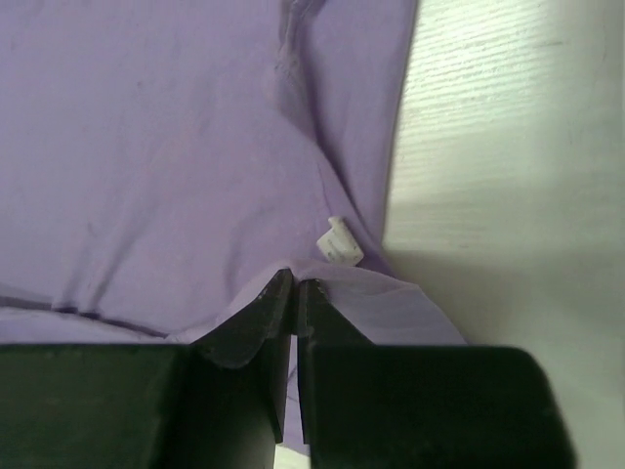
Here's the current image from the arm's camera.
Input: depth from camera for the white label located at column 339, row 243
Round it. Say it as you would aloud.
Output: eight inches
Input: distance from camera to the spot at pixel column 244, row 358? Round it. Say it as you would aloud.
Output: three inches
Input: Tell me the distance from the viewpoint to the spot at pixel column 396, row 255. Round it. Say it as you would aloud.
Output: nine inches
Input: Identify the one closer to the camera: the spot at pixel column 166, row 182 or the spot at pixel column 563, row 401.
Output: the spot at pixel column 563, row 401
